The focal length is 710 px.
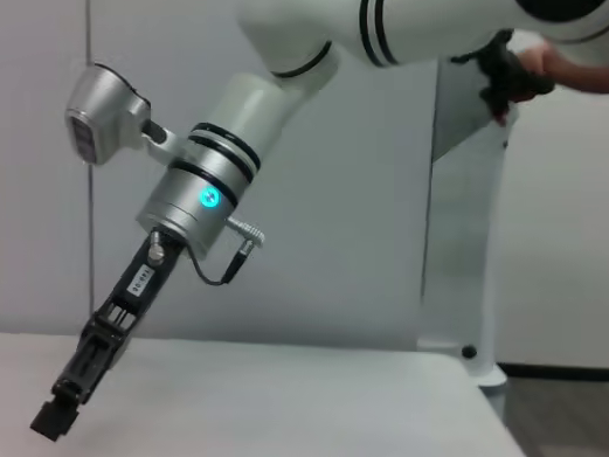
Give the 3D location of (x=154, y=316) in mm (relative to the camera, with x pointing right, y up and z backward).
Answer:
(-173, -102, -820)

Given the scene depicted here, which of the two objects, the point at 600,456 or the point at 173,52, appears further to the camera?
the point at 600,456

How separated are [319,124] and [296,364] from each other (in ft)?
0.858

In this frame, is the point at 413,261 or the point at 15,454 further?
the point at 413,261

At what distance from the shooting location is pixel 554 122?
7.639 feet

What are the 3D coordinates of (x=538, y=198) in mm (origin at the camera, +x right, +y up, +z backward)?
(763, 100, -2379)

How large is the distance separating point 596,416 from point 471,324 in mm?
727

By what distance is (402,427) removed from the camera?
60.8 cm

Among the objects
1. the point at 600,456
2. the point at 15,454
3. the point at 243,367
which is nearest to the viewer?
the point at 15,454

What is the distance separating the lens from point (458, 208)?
6.340 ft

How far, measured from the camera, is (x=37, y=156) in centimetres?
78.0

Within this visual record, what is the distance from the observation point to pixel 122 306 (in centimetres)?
45.9

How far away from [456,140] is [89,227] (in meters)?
1.271

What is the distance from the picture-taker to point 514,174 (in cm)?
235.8

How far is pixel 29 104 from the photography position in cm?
76.9

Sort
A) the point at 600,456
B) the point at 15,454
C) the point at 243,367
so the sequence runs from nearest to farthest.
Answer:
1. the point at 15,454
2. the point at 243,367
3. the point at 600,456

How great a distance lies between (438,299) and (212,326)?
125.3 cm

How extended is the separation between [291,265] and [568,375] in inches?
79.22

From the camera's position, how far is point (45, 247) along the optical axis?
31.52 inches

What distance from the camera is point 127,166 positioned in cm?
78.7

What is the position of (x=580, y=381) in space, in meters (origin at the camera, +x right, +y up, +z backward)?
(1.013, -0.565, -2.698)

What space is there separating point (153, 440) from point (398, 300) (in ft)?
1.167

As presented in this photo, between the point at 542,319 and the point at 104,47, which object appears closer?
the point at 104,47
